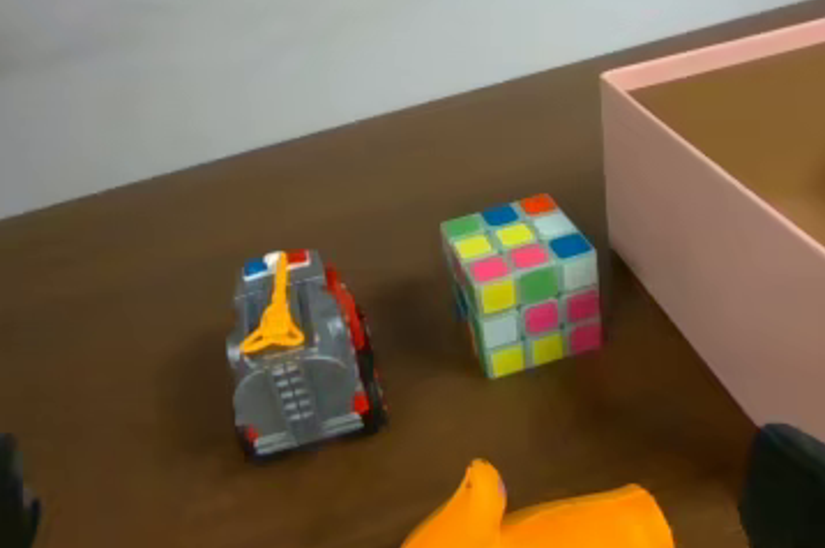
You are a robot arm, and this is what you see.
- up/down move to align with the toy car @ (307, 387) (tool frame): down: 12.3 centimetres
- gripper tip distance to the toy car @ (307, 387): 20.8 centimetres
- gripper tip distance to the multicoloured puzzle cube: 24.8 centimetres
